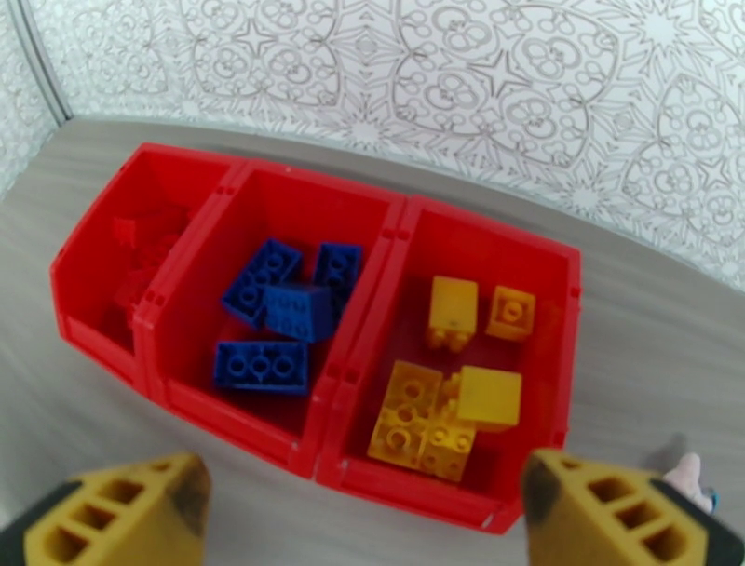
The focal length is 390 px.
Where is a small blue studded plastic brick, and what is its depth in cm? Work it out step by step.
Location: (275, 263)
Opposite edges: (239, 316), (285, 245)
Size in pixels = sqrt((285 - 239)^2 + (316 - 245)^2) = 85 px
Physical size ≈ 6.3 cm
Distance from the camera = focal length * physical size / size in pixels = 390 * 6.3 / 85 = 28.9 cm
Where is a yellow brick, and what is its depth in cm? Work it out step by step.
Location: (453, 303)
Opposite edges: (449, 349), (457, 278)
Size in pixels = sqrt((457 - 449)^2 + (349 - 278)^2) = 71 px
Physical size ≈ 4.9 cm
Distance from the camera = focal length * physical size / size in pixels = 390 * 4.9 / 71 = 26.9 cm
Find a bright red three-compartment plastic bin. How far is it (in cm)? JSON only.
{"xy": [154, 321], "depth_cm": 20.0}
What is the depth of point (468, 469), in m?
0.23
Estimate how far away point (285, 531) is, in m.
0.21
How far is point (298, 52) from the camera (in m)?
0.33
